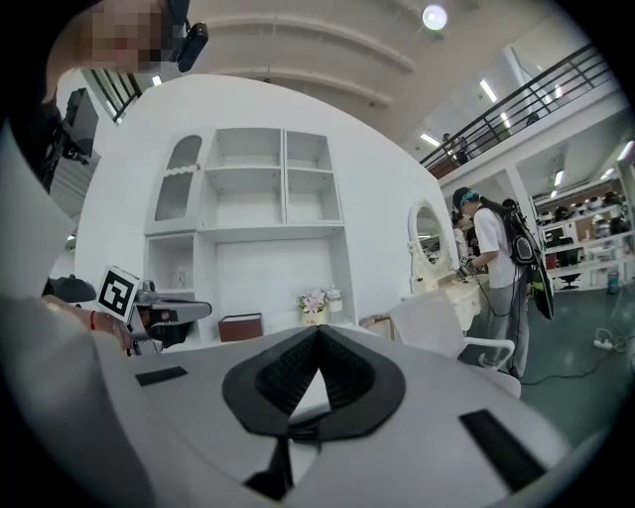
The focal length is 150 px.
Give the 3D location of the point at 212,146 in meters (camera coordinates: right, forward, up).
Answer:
(-0.590, 0.630, 0.595)

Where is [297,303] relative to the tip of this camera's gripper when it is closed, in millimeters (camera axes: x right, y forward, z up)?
(-121, 765, -250)

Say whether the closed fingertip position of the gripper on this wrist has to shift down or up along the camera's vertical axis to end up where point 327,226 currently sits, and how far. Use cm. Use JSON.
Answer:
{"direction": "up", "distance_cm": 18.4}

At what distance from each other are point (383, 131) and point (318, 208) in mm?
5220

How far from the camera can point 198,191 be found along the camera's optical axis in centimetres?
56.1

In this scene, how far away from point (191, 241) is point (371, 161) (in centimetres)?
156.3

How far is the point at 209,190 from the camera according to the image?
67.4cm

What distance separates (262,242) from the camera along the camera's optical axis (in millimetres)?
873

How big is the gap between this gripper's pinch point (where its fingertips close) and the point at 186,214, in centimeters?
75.6

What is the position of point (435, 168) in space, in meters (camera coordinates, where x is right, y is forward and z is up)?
(3.478, 3.459, 2.530)

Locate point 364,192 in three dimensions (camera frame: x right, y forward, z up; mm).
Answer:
(381, 1164, 496)

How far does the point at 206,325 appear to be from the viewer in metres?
0.547

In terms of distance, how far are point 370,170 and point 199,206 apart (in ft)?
4.420

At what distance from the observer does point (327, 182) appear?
86.7 centimetres

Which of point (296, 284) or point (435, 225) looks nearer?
point (296, 284)

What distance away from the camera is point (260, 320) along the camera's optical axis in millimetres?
639

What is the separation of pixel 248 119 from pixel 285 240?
1141 millimetres

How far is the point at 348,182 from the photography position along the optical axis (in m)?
1.134

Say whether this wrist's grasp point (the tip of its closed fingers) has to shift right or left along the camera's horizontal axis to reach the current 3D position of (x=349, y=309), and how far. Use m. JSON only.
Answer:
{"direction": "right", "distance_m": 0.168}

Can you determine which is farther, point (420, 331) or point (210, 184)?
point (210, 184)

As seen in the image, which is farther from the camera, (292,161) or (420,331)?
(292,161)

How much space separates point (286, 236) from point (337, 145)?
1011 millimetres

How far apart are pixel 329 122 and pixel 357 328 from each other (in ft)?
5.828

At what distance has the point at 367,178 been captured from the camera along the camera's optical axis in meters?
1.212

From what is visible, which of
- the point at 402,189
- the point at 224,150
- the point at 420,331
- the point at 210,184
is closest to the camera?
the point at 420,331

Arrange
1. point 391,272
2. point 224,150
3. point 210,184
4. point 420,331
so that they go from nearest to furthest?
point 420,331
point 210,184
point 224,150
point 391,272

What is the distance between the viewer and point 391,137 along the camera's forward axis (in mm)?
4098
